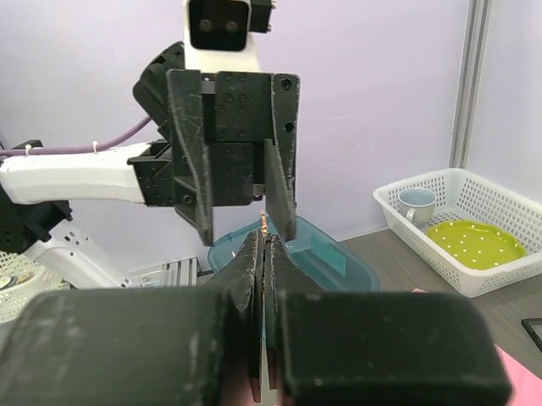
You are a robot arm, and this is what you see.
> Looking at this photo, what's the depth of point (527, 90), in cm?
About 64.7 centimeters.
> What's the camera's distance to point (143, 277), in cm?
About 83.1 centimeters.
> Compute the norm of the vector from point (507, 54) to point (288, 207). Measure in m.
About 0.737 meters.
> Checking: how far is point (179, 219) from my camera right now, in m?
About 0.818 meters.
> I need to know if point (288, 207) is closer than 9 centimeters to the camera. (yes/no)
No.
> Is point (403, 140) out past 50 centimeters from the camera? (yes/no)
Yes.
